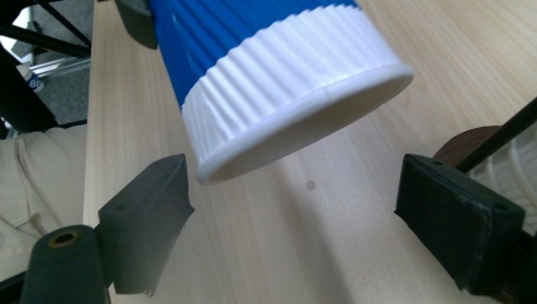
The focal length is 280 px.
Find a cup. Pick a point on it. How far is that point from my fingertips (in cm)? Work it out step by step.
Where the fingertips would meet: pixel (289, 172), depth ≈ 11.2 cm
Cup: pixel (284, 66), depth ≈ 6.0 cm
Forward = object depth − fingertip depth = 6.0 − 11.2 = -5.2 cm
Right of the fingertips ≈ -0.5 cm
Down from the fingertips ≈ -2.7 cm
Total distance = √(forward² + right² + down²) = √((-5.2)² + (-0.5)² + (-2.7)²) = 5.9 cm
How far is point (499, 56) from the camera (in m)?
0.212
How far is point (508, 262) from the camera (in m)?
0.062
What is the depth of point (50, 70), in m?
1.057
